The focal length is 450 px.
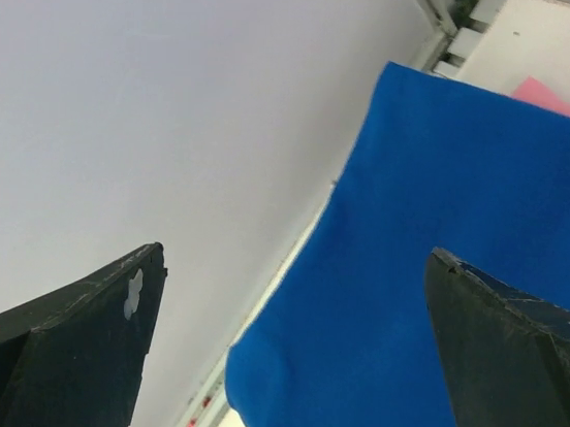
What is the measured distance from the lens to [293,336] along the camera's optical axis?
24.2 cm

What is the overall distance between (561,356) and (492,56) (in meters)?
0.279

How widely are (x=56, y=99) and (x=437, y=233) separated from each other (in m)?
0.203

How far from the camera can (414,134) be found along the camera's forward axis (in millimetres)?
238

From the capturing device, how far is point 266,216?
1.254 ft

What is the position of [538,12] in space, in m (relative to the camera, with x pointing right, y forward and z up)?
(0.167, 0.286, 0.132)

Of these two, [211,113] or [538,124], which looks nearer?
[538,124]

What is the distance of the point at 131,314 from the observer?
12.3cm

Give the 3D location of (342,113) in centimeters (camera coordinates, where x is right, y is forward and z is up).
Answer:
(4.8, 37.1, 8.3)

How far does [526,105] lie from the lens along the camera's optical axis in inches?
8.49

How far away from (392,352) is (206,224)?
17.7 centimetres

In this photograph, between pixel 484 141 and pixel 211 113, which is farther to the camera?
pixel 211 113

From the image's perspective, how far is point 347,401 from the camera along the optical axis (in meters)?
0.219

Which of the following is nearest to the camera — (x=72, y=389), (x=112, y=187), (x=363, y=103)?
(x=72, y=389)

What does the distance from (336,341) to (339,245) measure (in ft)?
0.168

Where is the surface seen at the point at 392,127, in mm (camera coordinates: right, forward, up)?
(60, 245, 48)

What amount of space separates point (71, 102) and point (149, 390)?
0.281 meters

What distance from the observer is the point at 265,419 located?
0.240 m

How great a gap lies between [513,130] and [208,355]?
0.327 m

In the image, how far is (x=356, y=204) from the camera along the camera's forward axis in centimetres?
25.0

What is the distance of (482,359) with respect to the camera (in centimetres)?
10.2

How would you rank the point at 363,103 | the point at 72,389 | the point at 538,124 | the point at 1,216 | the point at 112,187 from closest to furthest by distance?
1. the point at 72,389
2. the point at 538,124
3. the point at 1,216
4. the point at 112,187
5. the point at 363,103
